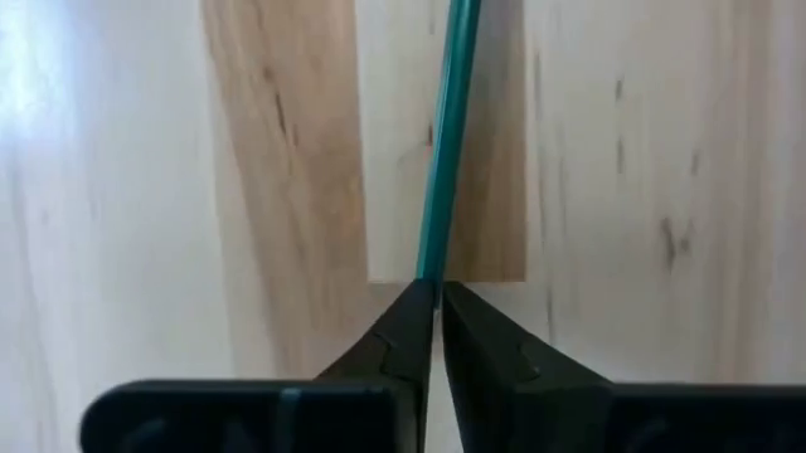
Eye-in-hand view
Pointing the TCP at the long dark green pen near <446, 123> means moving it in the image up.
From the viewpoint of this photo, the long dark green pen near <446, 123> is 89 millimetres away.
